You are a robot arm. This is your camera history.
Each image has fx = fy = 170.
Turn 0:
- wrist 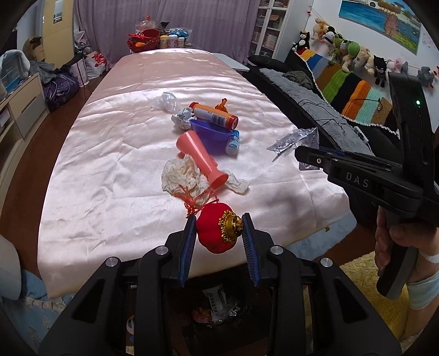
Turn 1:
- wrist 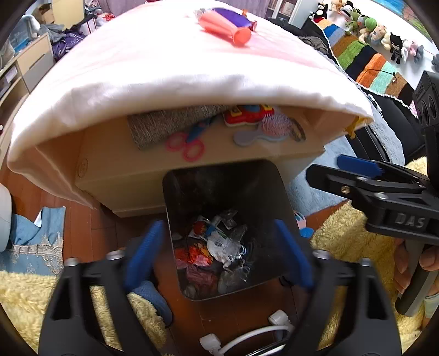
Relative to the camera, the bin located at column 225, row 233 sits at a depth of 419 mm.
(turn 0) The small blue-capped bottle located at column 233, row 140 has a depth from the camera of 267 mm.
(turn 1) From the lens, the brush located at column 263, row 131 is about 304 mm away.
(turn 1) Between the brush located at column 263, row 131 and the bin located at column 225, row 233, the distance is 267 mm.
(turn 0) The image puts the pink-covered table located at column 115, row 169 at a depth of 217 mm.
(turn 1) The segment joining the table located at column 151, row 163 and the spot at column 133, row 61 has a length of 160 mm.
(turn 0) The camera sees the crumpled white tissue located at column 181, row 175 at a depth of 210 mm.
